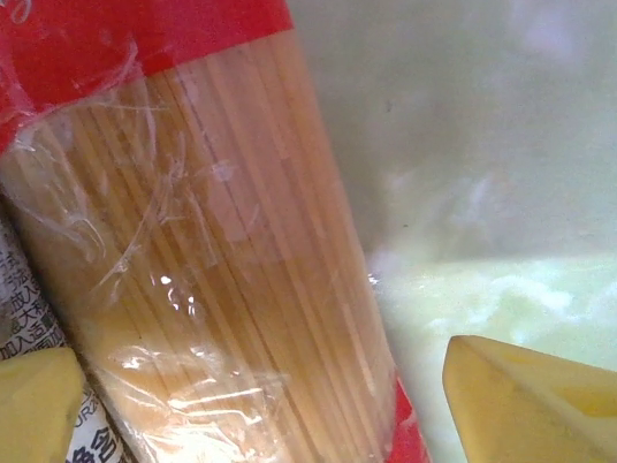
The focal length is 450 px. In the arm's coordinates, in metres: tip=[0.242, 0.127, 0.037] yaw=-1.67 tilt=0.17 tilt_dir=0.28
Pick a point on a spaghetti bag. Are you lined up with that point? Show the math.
Spaghetti bag: at (114, 51)
Where the gripper would land: (260, 363)
Gap right in the image ≈ -0.022 m
Gap up in the image ≈ 0.062 m
Image right, in the arm's axes = (cos(yaw), sin(yaw)) = (cos(-1.67), sin(-1.67)) = (-0.099, -0.995)
Image up, in the arm's axes = (-sin(yaw), cos(yaw)) = (0.995, -0.099)
Move = gap right × image right + gap up × image up = -0.022 × (-0.099, -0.995) + 0.062 × (0.995, -0.099) = (0.064, 0.016) m
New position = tip + move = (0.242, 0.127) + (0.064, 0.016) = (0.306, 0.143) m
Distance to move = √(0.064² + 0.016²) = 0.066 m
Lined up (within 0.02 m)? 0.066 ≥ 0.02, so no
